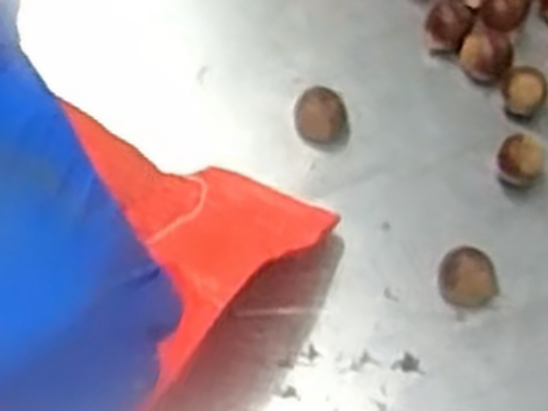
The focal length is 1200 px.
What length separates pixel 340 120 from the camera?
0.542 metres

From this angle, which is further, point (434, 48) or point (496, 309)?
point (434, 48)

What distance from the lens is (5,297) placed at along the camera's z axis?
0.304 metres

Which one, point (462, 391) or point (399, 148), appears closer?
point (462, 391)

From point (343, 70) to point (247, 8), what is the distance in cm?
6.0

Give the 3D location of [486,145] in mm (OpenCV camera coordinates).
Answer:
(94, -26, 537)

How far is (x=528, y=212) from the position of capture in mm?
524

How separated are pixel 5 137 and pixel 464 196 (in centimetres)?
26.7

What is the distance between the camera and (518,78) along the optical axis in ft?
1.758

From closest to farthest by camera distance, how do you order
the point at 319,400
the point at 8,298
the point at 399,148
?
1. the point at 8,298
2. the point at 319,400
3. the point at 399,148

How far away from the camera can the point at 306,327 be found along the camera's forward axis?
489 millimetres

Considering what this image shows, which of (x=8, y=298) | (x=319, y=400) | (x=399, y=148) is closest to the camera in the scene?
(x=8, y=298)

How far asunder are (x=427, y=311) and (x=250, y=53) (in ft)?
0.508

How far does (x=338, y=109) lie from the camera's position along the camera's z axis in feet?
1.776

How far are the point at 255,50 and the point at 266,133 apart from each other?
49mm

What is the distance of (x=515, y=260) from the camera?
50.8 centimetres

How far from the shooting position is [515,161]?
20.45 inches

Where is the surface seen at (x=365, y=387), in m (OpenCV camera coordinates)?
(0.036, 0.072, 0.476)

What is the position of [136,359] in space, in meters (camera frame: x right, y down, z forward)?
(-0.038, 0.043, 0.334)

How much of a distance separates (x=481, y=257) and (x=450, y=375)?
0.167 ft

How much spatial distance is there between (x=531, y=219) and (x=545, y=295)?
0.038 metres

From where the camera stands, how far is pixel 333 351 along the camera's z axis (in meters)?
0.483
